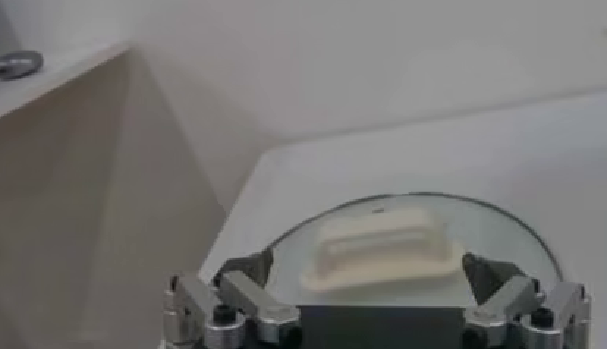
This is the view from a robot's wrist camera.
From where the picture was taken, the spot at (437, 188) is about 532 millimetres away.
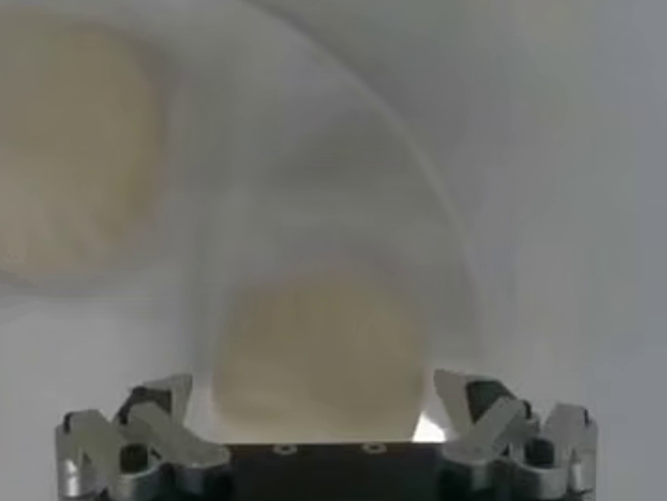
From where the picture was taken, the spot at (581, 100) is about 293 millimetres away.
